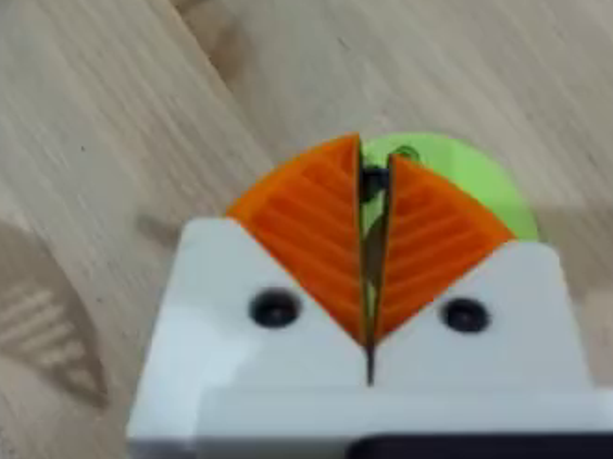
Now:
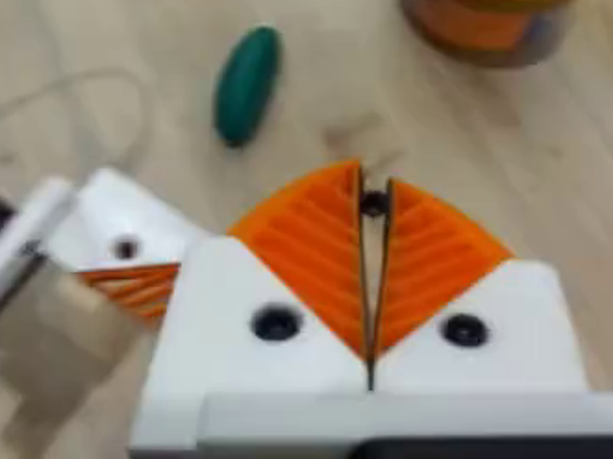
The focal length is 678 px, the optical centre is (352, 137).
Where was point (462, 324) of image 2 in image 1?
on the gripper
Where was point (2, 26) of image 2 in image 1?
out of view
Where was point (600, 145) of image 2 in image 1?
out of view
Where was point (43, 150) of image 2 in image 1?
out of view
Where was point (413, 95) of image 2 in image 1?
out of view
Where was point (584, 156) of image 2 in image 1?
out of view
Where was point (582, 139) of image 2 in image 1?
out of view
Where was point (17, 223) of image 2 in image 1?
out of view
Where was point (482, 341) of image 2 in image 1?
on the gripper
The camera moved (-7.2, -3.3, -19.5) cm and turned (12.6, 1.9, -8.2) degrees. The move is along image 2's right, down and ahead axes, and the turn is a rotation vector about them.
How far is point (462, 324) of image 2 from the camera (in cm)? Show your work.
In image 1: it moves with the camera, so can't triangulate
Depth by eye ≈ 13.8 cm
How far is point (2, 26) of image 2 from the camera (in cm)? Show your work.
In image 1: out of view, so can't triangulate
Depth by eye ≈ 49.2 cm
